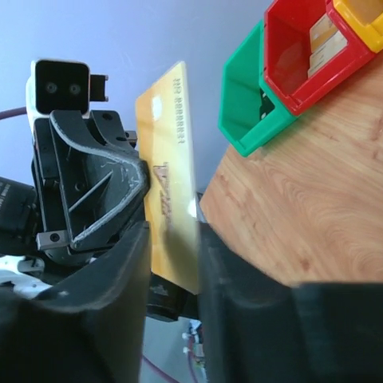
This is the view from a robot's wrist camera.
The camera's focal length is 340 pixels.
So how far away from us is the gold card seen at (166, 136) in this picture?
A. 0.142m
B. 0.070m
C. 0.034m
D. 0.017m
A

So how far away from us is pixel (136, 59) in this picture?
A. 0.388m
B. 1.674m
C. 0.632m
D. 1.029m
C

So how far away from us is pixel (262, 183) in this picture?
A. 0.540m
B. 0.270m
A

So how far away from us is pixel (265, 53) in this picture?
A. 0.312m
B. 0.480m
B

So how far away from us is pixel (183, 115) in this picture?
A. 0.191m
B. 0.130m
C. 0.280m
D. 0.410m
B

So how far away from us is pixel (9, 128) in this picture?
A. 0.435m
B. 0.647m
B

